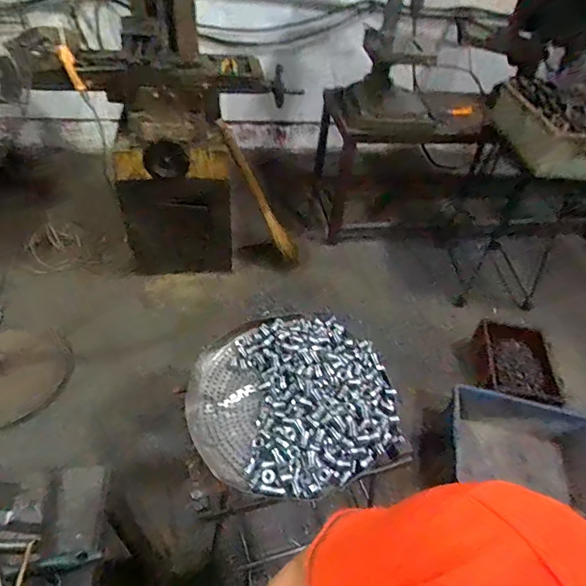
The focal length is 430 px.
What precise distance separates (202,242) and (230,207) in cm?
25.3

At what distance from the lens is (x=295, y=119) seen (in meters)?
2.727

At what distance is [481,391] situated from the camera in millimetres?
1494

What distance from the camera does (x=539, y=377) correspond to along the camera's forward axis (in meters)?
1.625

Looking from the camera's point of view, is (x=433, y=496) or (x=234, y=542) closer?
(x=433, y=496)

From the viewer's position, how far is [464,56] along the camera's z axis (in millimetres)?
2197

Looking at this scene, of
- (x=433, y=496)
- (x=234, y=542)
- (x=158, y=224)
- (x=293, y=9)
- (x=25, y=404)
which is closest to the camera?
(x=433, y=496)

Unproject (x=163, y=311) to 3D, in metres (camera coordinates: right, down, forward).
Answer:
(-0.558, 0.080, 1.852)

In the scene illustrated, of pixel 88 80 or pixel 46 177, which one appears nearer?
pixel 88 80

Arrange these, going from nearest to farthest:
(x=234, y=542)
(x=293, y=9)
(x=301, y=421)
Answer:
(x=301, y=421) < (x=234, y=542) < (x=293, y=9)

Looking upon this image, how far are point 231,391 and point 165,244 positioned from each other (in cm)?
136.6

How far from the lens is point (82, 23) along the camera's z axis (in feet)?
7.242

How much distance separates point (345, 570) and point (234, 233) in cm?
173.2

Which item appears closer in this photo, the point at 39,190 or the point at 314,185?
the point at 39,190

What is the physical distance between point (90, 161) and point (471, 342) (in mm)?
1847

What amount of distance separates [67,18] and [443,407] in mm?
2558

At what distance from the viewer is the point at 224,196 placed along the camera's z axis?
184.4cm

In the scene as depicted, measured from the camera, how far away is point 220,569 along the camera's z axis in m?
1.226

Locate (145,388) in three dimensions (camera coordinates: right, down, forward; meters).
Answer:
(-0.599, 0.386, 1.750)

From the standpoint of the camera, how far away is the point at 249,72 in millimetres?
1572

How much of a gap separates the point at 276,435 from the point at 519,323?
1.416 m

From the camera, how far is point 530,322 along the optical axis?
175.4cm

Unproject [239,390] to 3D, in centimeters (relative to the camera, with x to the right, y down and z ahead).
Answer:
(-10.8, 19.5, 86.4)
